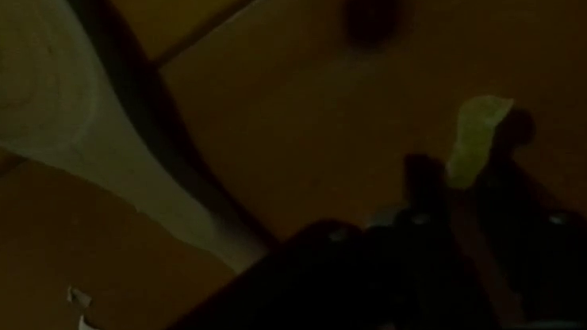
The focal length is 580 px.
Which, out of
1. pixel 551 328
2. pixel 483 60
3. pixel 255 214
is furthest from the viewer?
pixel 255 214

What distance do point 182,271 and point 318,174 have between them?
0.186 ft

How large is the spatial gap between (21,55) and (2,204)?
0.054m

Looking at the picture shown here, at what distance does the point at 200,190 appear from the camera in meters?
0.174

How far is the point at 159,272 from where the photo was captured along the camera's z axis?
0.644 feet

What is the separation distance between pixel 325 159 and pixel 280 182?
1.6 cm

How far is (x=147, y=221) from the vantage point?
0.189 metres

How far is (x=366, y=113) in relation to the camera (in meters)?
0.164

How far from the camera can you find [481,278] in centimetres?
17.7

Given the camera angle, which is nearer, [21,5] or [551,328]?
[551,328]

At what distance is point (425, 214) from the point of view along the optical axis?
0.131 meters

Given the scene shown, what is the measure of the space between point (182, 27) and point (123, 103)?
2.6 centimetres

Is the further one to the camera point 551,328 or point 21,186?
point 21,186

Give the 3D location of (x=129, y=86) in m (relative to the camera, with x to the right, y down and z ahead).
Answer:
(-0.046, -0.022, 0.168)

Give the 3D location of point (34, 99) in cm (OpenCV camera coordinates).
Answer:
(-7.2, -1.9, 17.0)

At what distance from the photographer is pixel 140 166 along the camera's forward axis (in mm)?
168

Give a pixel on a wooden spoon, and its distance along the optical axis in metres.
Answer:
(49, 97), 0.169 metres

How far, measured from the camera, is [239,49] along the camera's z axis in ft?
0.535

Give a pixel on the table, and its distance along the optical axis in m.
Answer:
(287,78), 0.164 m

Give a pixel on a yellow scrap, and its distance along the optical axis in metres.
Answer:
(476, 139), 0.157 metres
